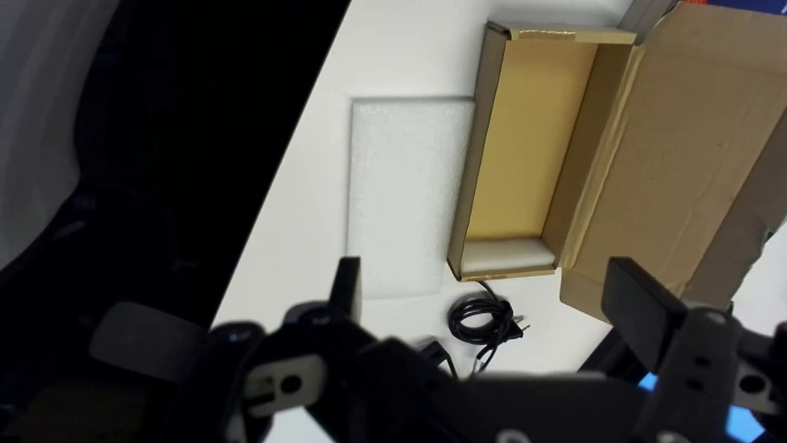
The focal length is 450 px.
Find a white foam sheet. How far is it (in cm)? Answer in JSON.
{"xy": [411, 131], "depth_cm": 43.1}
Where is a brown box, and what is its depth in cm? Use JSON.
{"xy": [637, 165], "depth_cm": 43.0}
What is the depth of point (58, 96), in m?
0.440
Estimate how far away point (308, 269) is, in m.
0.494
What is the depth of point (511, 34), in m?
0.365
